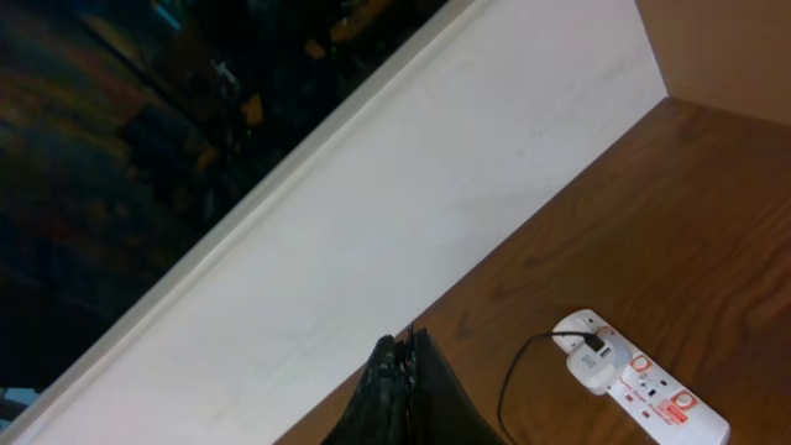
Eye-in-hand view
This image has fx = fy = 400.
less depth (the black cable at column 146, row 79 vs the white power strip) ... The white power strip.
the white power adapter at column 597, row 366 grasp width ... 7 cm.
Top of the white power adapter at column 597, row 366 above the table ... 7 cm.
